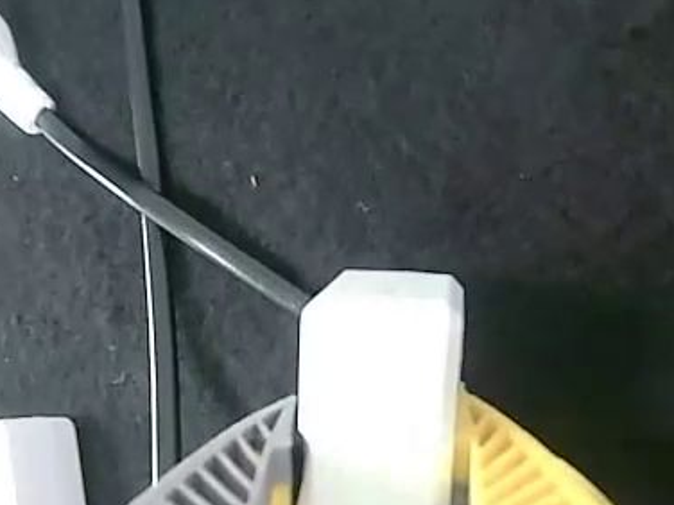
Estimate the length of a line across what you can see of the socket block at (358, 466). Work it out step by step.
Real size ≈ 2.1 cm
Opposite edges: (303, 464), (452, 470)
Apparent size = sqrt((452 - 303)^2 + (470 - 464)^2) = 149 px
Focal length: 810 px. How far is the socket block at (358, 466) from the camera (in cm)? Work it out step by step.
Depth = focal length * real size / apparent size = 810 * 2.1 / 149 = 11.4 cm
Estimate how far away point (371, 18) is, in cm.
16.4
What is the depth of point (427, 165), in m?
0.157
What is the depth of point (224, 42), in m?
0.178
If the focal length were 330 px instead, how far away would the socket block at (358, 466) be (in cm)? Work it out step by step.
Depth = focal length * real size / apparent size = 330 * 2.1 / 149 = 4.7 cm
